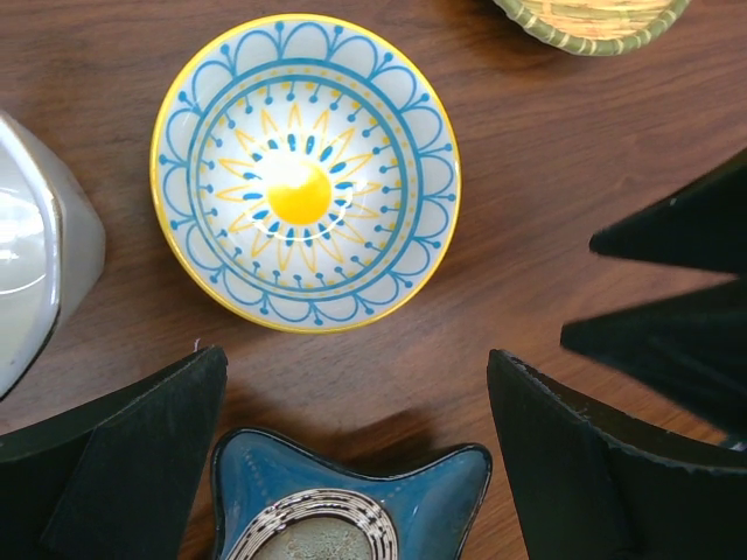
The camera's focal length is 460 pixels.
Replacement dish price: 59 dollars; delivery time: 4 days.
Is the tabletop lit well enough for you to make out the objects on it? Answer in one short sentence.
Yes, the tabletop is lit well enough to make out the objects on it.
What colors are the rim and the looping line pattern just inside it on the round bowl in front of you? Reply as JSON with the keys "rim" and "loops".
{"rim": "yellow", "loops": "blue"}
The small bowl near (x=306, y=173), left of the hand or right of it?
left
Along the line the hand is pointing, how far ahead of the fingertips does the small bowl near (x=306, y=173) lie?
10.2 centimeters
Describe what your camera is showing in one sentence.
Dark gripper fingers reach over a brown wood-grain table holding a round patterned bowl, a blue dish with pointed corners, a white glossy container and part of a woven basket.
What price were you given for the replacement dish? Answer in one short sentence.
The replacement dish costs 59 dollars.
